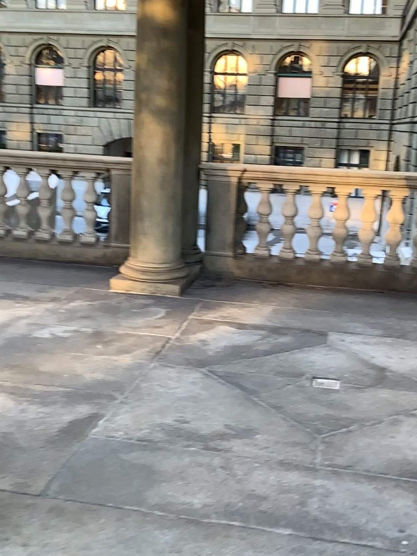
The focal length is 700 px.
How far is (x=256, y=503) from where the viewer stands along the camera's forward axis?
2573 millimetres

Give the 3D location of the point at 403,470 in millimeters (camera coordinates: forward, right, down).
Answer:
(2855, 796, 786)

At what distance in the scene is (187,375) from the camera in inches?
151

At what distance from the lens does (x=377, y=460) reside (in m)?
2.93

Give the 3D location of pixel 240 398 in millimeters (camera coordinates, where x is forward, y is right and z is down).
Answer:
(3547, 158, 612)

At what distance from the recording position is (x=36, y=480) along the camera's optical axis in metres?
2.66

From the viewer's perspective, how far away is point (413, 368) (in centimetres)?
407

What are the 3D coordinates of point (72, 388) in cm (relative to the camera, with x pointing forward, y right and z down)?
(357, -70, 57)

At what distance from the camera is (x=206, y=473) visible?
2.77m

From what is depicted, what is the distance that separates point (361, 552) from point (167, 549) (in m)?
0.63

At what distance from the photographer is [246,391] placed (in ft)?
11.9

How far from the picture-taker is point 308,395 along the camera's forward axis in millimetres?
3625

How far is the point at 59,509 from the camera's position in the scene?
2.48 m
